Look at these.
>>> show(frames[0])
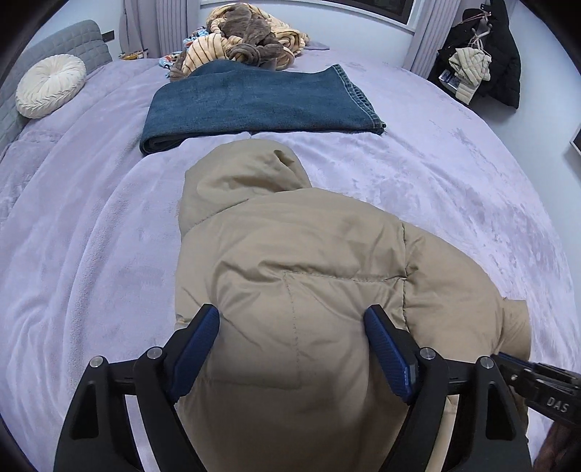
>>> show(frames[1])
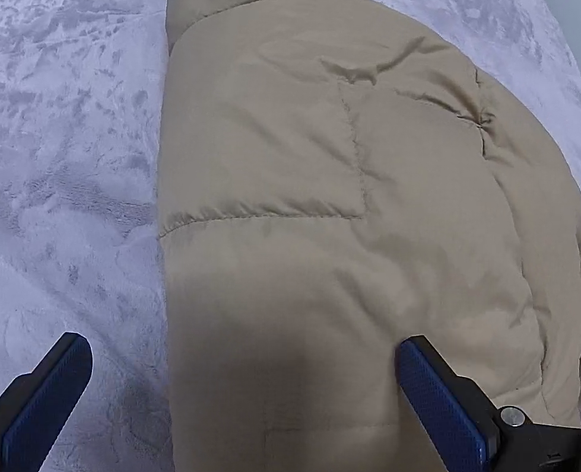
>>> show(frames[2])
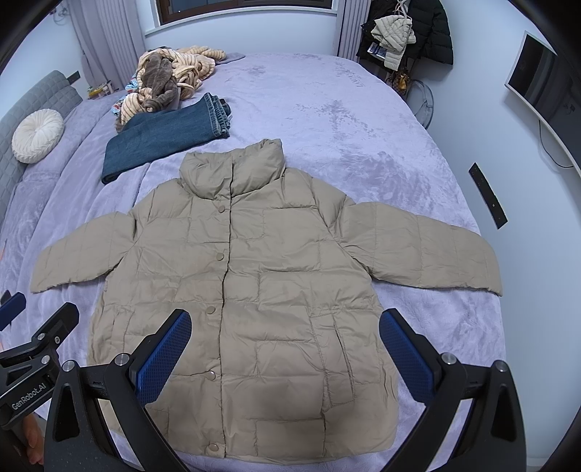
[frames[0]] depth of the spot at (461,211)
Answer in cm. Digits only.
26.9
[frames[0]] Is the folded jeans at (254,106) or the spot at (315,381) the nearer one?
spot at (315,381)
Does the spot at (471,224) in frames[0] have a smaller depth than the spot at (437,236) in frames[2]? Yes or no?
yes
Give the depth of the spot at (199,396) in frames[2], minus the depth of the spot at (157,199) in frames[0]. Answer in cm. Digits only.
3.7
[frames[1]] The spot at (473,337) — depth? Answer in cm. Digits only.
13.9
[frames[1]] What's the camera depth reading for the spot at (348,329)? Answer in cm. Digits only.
13.0
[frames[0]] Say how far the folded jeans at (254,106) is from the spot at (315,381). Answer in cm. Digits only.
37.2
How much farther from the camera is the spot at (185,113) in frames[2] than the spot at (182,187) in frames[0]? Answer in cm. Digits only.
34.0
